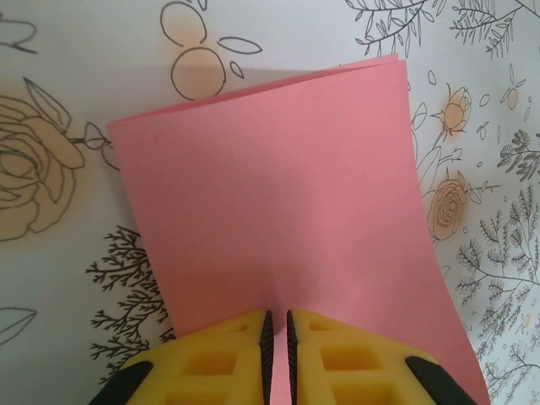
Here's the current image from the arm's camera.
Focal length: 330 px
(1) What movement along the gripper's own three axes takes its tips to the sheet @ (287, 219), in cm? Roughly is fine.
Solution: right 0 centimetres, up 3 centimetres and forward 1 centimetre
